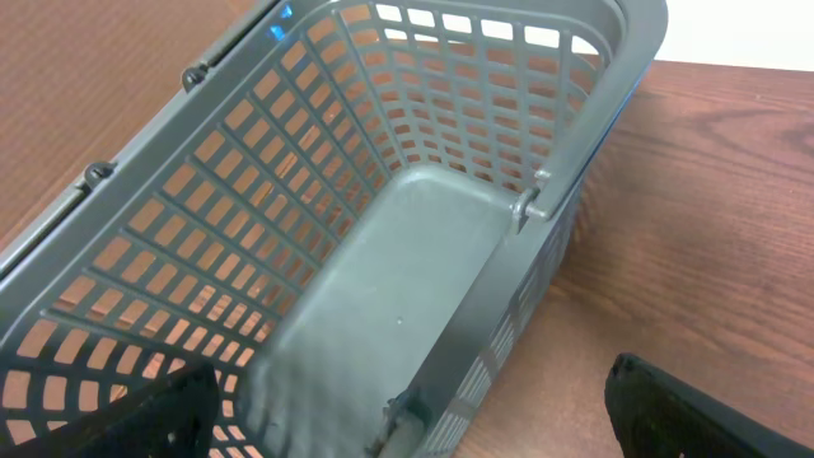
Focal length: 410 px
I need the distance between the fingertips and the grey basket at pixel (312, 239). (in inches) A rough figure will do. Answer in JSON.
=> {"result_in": 15}
